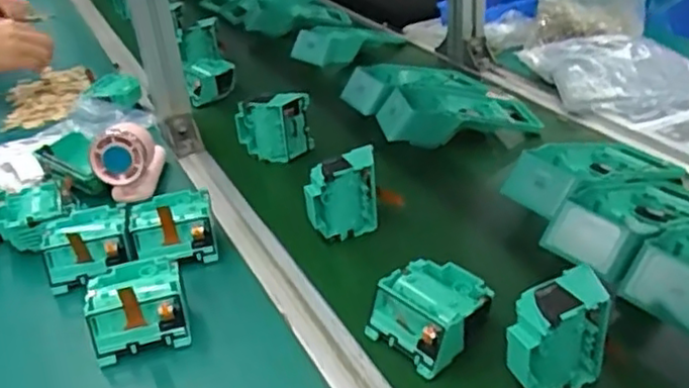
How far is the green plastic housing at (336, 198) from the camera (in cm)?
65.9
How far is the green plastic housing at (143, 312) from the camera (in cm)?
55.6
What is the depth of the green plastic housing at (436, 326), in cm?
53.0
